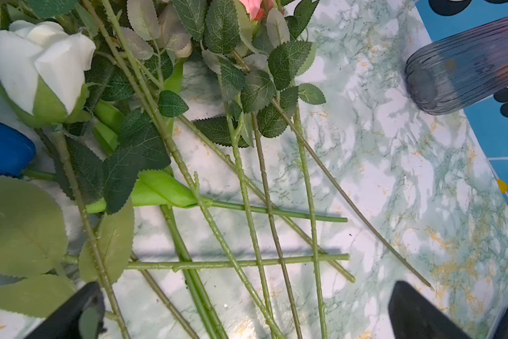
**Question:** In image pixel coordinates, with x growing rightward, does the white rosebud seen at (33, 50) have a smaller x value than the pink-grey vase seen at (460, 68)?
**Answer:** Yes

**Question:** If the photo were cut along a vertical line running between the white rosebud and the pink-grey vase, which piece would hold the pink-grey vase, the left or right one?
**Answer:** Right

